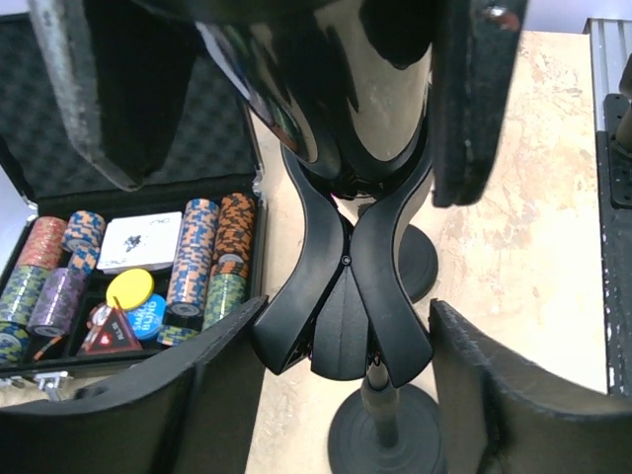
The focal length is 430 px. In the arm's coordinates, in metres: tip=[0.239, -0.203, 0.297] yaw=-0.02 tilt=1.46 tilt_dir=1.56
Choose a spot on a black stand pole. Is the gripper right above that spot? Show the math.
Black stand pole: at (384, 436)
Going straight down, the gripper lands at: (349, 310)
Offset right in the picture ~ -0.009 m (measured parallel to the ground, though from here the point appears right of the landing spot)
Offset up in the picture ~ 0.007 m (measured parallel to the ground, though from here the point appears below the landing spot)
Picture right, in the arm's axes = (cos(yaw), sin(yaw)) = (cos(-0.02), sin(-0.02)) = (1.000, -0.020)
Picture up, in the arm's axes = (-sin(yaw), cos(yaw)) = (0.020, 1.000)
Move = offset right * picture right + offset up * picture up = -0.009 * (1.000, -0.020) + 0.007 * (0.020, 1.000) = (-0.009, 0.007) m
New position = tip + move = (0.239, -0.203) + (-0.009, 0.007) = (0.230, -0.196) m
Distance to move = sqrt((-0.009)**2 + 0.007**2) = 0.011 m
Lined up (within 0.02 m)? 0.011 < 0.02, so yes
